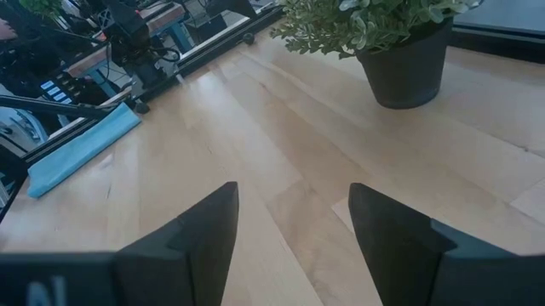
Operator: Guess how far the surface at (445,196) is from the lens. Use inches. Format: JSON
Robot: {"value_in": 7.9}
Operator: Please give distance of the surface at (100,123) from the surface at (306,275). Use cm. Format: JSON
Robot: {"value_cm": 56.8}
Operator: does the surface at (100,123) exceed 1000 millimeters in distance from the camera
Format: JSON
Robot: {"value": false}
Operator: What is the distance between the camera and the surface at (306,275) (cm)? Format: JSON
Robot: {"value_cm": 20.2}
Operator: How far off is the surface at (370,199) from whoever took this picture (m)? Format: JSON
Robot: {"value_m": 0.088}
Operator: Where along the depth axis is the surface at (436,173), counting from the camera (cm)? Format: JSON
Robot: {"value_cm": 21.8}
